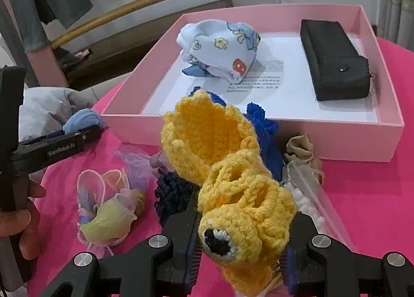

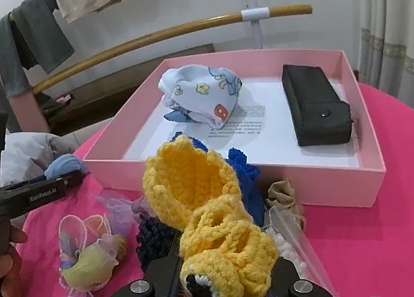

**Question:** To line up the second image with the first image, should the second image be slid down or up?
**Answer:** Up.

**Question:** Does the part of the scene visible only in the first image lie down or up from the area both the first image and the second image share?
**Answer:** Down.

